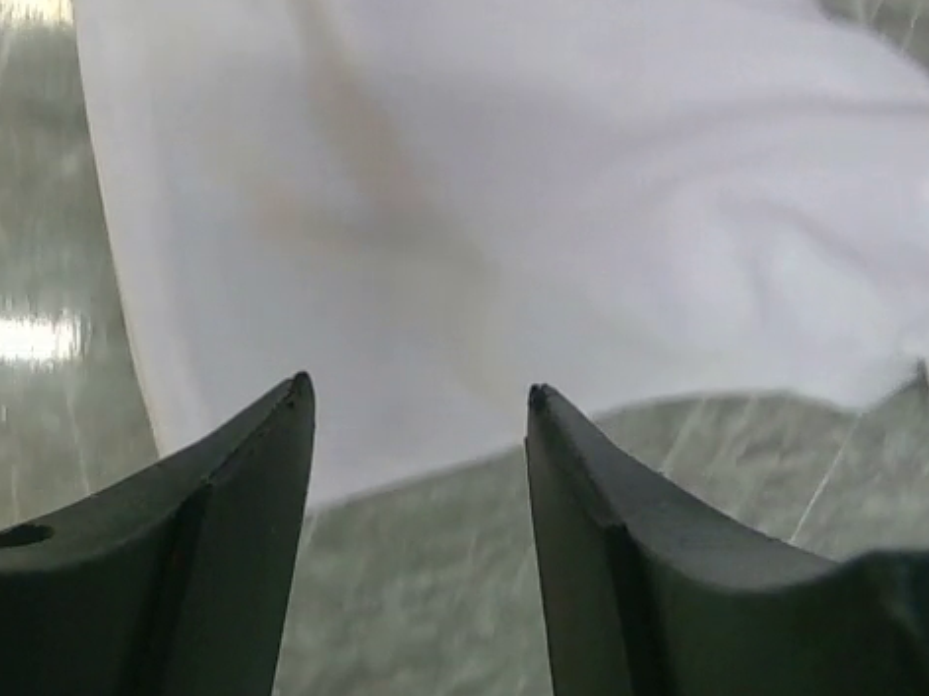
How far left/right must the TCP travel to sit in line with the white cloth at (x=473, y=116)? In centimetres, please. -> 1.2 centimeters right
What distance along the pointing axis separates the jaws from the white cloth at (x=473, y=116)? In centimetres, please. -> 15.3 centimeters
